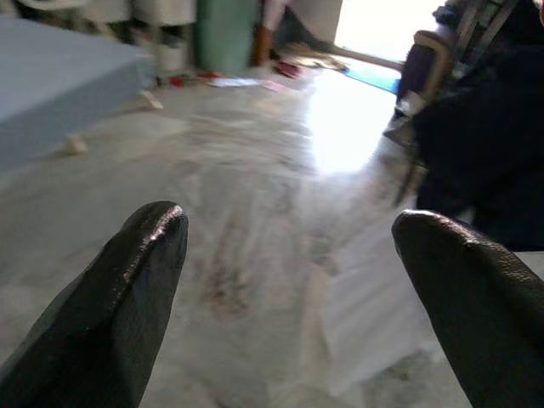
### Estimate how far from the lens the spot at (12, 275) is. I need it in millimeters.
Its depth is about 936 mm.

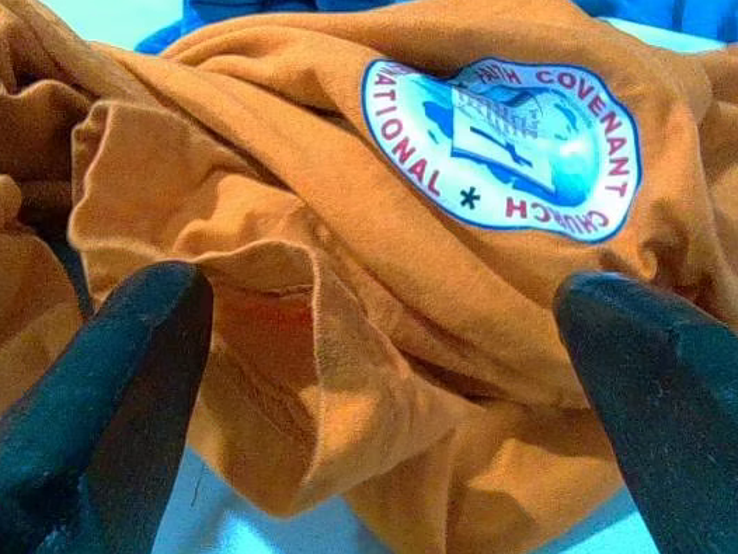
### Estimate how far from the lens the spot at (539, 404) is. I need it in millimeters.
Its depth is about 147 mm.

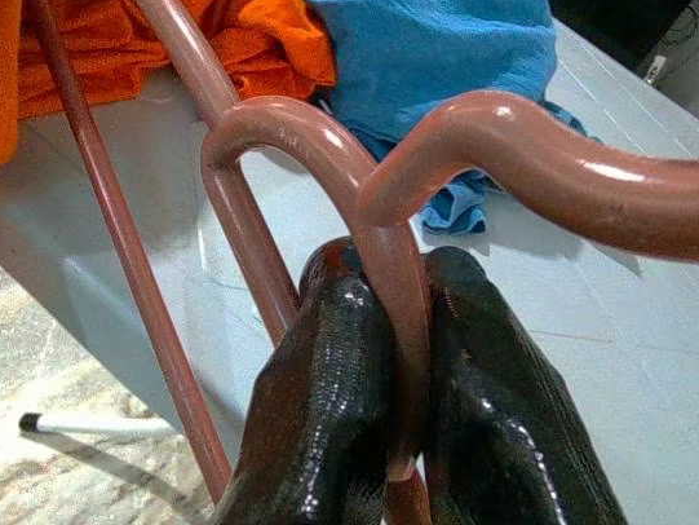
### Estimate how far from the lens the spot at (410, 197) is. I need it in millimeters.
Its depth is about 64 mm.

